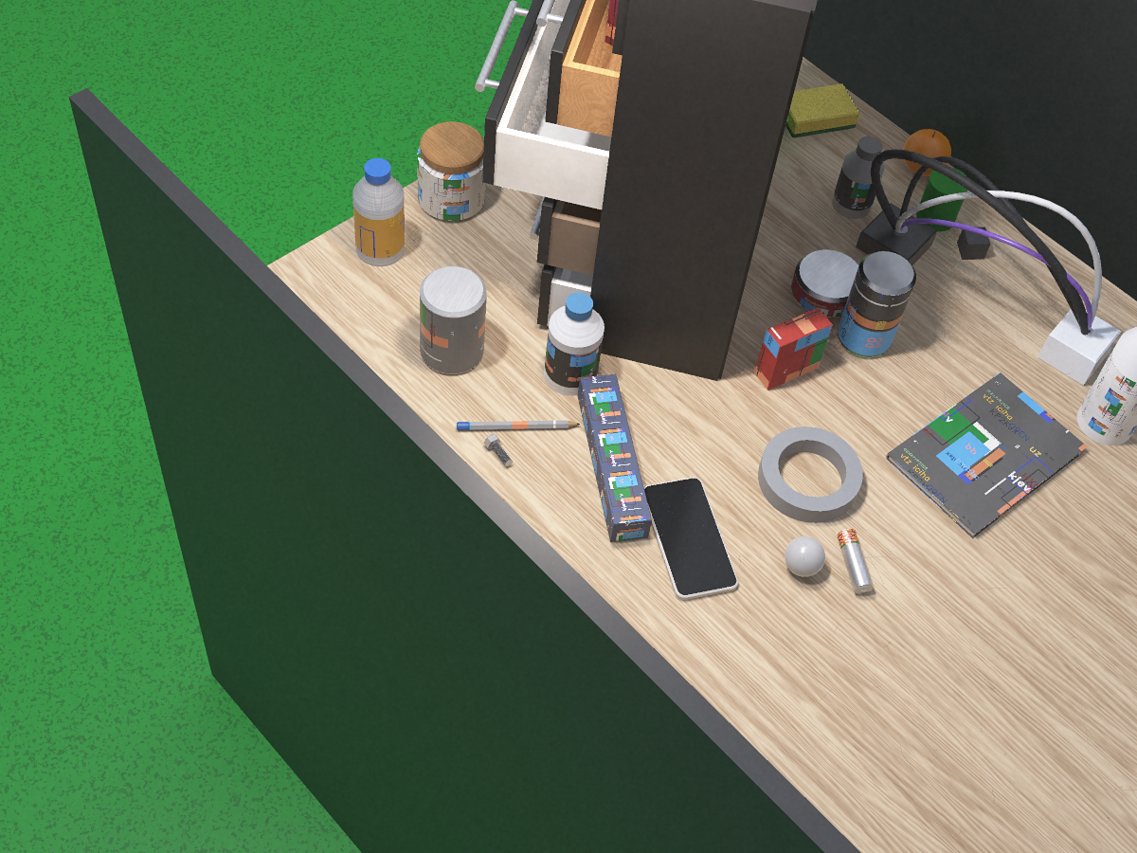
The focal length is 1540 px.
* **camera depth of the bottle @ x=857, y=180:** 6.3 ft.
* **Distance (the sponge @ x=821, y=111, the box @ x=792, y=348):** 1.5 ft.
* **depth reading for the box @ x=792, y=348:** 5.7 ft.
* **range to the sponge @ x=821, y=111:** 6.7 ft.
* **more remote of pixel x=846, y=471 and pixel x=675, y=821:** Pixel x=846, y=471.
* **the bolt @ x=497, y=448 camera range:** 5.6 ft.
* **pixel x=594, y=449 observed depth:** 5.6 ft.
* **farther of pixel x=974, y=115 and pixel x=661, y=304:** Pixel x=974, y=115.
